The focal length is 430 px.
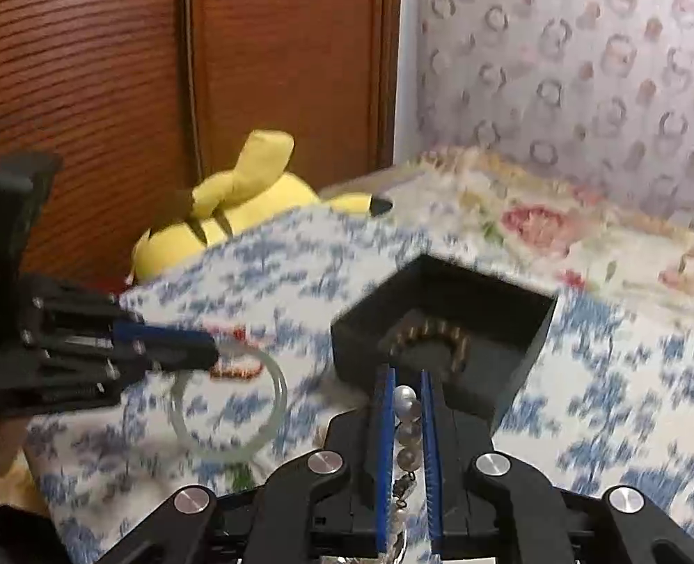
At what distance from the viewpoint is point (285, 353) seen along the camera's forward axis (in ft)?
1.183

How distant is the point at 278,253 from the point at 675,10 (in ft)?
6.782

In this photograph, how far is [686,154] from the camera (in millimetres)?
1489

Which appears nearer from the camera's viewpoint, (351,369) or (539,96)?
(351,369)

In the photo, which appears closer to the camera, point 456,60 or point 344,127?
point 344,127

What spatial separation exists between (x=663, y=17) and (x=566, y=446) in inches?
82.17

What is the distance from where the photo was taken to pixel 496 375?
322mm

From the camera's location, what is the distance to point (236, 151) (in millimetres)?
1056

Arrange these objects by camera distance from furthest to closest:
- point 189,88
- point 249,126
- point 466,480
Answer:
point 249,126, point 189,88, point 466,480

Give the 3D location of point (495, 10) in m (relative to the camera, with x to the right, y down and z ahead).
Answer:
(0.717, -1.403, 1.784)

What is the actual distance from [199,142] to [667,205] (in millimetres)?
2053

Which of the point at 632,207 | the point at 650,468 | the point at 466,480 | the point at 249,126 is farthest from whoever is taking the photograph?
the point at 632,207

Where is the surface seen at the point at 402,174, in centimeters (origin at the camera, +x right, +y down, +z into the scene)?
(18.2, -36.0, 139.7)

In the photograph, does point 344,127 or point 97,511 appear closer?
point 97,511

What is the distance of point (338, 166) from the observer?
55.41 inches

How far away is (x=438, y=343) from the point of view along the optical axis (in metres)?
0.355

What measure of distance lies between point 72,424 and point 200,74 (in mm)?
840

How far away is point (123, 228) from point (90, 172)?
16.3 centimetres

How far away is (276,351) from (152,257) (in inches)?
17.73

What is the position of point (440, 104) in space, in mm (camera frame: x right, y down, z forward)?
(507, -1010, 2243)

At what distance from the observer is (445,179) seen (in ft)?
4.459

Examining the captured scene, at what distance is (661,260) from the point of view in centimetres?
98.0

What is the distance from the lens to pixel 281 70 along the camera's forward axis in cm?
106.7
